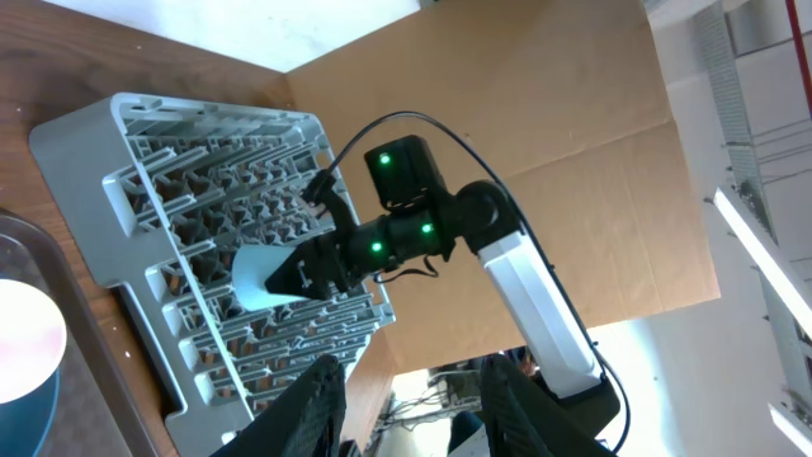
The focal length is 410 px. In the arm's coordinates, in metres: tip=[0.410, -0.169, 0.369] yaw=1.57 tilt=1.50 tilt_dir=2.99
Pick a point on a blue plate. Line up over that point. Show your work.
Blue plate: at (27, 413)
Going straight down, the gripper lands: left of the picture
Gap right in the picture ~ 0.075 m
Gap up in the picture ~ 0.105 m
Picture right, in the arm's axes = (cos(yaw), sin(yaw)) = (cos(1.57), sin(1.57)) = (0.001, 1.000)
Picture up, in the arm's axes = (-sin(yaw), cos(yaw)) = (-1.000, 0.001)
Move = gap right * picture right + gap up * picture up = 0.075 * (0.001, 1.000) + 0.105 * (-1.000, 0.001) = (-0.105, 0.075) m
Goal = tip + move = (0.410, -0.169) + (-0.105, 0.075) = (0.305, -0.094) m
Length of the move = sqrt((-0.105)**2 + 0.075**2) = 0.129 m
Lined up before the move (within 0.02 m)? 0.129 >= 0.02, so no
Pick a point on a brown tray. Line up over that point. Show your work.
Brown tray: at (97, 429)
Going straight down, the gripper lands: left of the picture
Gap right in the picture ~ 0.146 m
Gap up in the picture ~ 0.134 m
Picture right, in the arm's axes = (cos(yaw), sin(yaw)) = (cos(1.57), sin(1.57)) = (0.001, 1.000)
Picture up, in the arm's axes = (-sin(yaw), cos(yaw)) = (-1.000, 0.001)
Move = gap right * picture right + gap up * picture up = 0.146 * (0.001, 1.000) + 0.134 * (-1.000, 0.001) = (-0.134, 0.146) m
Goal = tip + move = (0.410, -0.169) + (-0.134, 0.146) = (0.276, -0.023) m
Length of the move = sqrt((-0.134)**2 + 0.146**2) = 0.198 m
Lined up before the move (within 0.02 m)? 0.198 >= 0.02, so no
